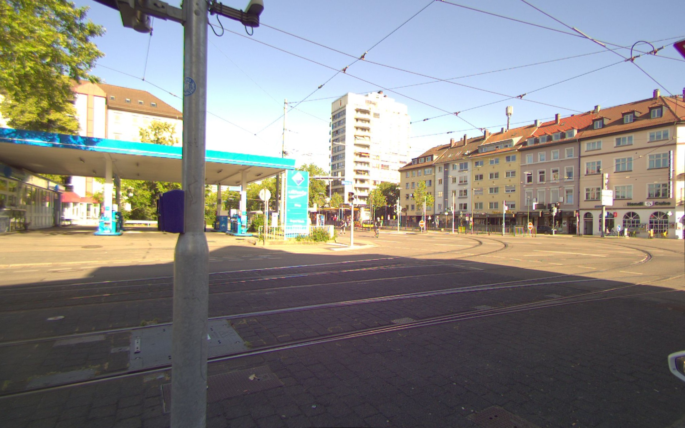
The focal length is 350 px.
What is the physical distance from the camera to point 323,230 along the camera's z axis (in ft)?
65.0

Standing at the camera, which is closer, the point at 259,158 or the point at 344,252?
the point at 344,252

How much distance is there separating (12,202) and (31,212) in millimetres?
6349

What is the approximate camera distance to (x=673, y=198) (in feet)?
147

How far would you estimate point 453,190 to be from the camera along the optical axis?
76.2 meters

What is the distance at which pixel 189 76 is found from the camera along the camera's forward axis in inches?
63.4

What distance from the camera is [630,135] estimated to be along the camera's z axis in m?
49.0

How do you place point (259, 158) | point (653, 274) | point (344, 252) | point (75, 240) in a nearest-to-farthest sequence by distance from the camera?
point (653, 274) → point (344, 252) → point (75, 240) → point (259, 158)

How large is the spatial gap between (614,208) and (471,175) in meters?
26.2

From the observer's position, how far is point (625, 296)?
21.0 ft

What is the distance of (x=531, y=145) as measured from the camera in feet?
201

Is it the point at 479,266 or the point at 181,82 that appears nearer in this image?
the point at 181,82

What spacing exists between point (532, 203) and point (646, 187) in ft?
51.4

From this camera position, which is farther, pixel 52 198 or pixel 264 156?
pixel 52 198

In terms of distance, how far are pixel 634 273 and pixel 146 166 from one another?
28.4 metres

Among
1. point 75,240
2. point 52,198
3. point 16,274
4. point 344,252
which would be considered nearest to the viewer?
point 16,274

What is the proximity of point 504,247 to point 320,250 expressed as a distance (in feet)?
29.6

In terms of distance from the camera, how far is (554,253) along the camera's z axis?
556 inches

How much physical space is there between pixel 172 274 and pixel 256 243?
9.44 metres

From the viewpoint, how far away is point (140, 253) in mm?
13330

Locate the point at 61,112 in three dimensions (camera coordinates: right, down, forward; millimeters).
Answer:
(-35778, -12593, 44360)

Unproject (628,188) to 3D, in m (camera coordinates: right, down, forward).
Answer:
(39.56, -3.83, 49.08)

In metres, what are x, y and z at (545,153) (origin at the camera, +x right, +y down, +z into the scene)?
(33.79, -10.21, 59.30)
